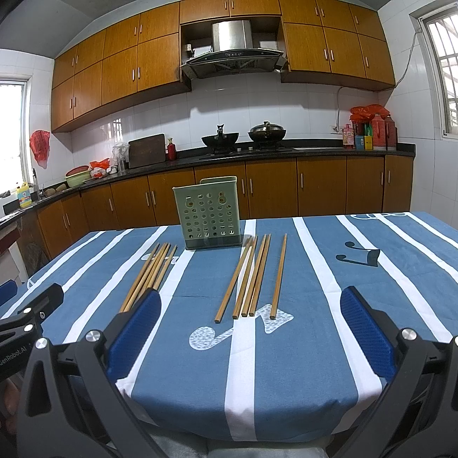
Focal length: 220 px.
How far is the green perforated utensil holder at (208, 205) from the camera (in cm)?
47.4
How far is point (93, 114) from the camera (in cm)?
152.7
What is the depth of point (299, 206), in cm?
164.4
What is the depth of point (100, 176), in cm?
180.0
